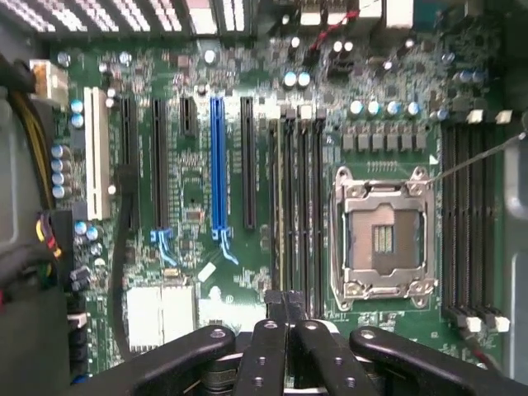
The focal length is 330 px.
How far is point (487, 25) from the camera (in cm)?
23.5
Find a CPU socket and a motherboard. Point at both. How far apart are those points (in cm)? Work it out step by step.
CPU socket: at (380, 224), depth ≈ 23.2 cm
Motherboard: at (290, 153), depth ≈ 22.9 cm
Gap in the image plane ≈ 8.2 cm
Depth gap = 23.2 − 22.9 = 0.3 cm
Straight-line distance = √(gap in the image plane² + depth gap²) = √(8.2² + 0.3²) = 8.2 cm
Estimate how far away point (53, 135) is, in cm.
22.3
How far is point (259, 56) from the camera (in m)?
0.23
